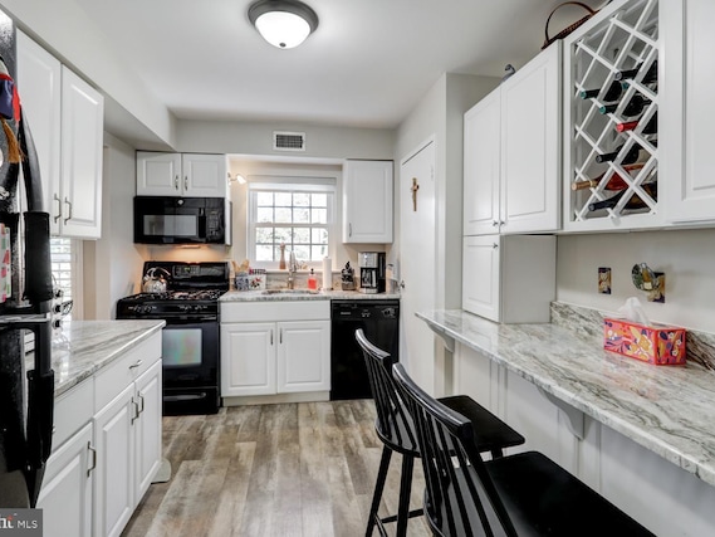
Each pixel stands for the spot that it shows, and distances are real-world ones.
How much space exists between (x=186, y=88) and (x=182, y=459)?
2.45 m

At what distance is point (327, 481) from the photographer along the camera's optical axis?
2211mm

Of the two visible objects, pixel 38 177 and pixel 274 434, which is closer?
pixel 38 177

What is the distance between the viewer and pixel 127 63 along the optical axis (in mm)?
2385

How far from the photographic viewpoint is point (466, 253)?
2433 mm

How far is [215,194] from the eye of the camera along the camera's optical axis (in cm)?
345

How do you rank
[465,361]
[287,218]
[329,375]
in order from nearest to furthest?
[465,361], [329,375], [287,218]

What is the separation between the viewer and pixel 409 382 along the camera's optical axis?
39.6 inches

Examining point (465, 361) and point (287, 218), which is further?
point (287, 218)

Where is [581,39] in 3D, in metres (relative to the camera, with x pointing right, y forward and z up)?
(0.84, 1.49, 0.86)

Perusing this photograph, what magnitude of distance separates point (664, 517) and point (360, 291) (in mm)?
2798

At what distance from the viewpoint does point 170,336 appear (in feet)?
10.1

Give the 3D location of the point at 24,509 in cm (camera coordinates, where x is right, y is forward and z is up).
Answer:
(-70, 84, -51)

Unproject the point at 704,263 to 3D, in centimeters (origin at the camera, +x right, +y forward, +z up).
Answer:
(114, 130, 2)

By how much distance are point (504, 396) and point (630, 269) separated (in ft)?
2.77

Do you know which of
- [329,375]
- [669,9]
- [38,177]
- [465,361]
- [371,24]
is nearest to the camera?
[38,177]

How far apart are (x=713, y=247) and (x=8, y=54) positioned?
6.39ft

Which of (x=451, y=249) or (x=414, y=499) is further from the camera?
(x=451, y=249)

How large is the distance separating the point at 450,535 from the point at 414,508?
1161 mm

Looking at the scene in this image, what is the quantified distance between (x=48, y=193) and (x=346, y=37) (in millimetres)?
1593

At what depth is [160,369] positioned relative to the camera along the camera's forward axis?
6.98 feet

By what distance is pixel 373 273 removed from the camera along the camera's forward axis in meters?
3.69

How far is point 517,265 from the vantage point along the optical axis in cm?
202
